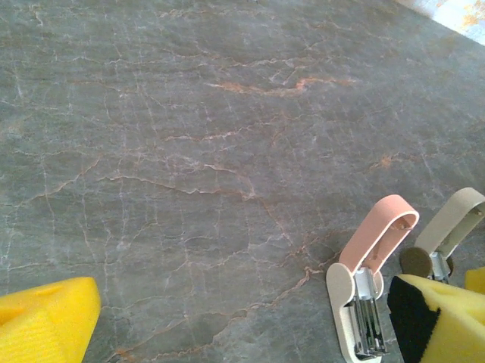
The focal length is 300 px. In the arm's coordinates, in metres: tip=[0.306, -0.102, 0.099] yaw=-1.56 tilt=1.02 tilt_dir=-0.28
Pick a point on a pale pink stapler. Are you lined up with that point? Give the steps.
Pale pink stapler: at (354, 277)
Spot straight below the gripper: (179, 316)
Gap right in the image ≈ 0.106 m
Gap up in the image ≈ 0.024 m
Image right, in the arm's axes = (cos(yaw), sin(yaw)) = (cos(-1.56), sin(-1.56)) = (0.011, -1.000)
Image up, in the arm's axes = (-sin(yaw), cos(yaw)) = (1.000, 0.011)
Move = gap right * image right + gap up * image up = 0.106 * (0.011, -1.000) + 0.024 * (1.000, 0.011) = (0.025, -0.106) m
Goal = tip + move = (0.306, -0.102) + (0.025, -0.106) = (0.331, -0.208) m
Length of the move = sqrt(0.025^2 + (-0.106)^2) = 0.109 m
Lined up (within 0.02 m)? 0.109 >= 0.02, so no
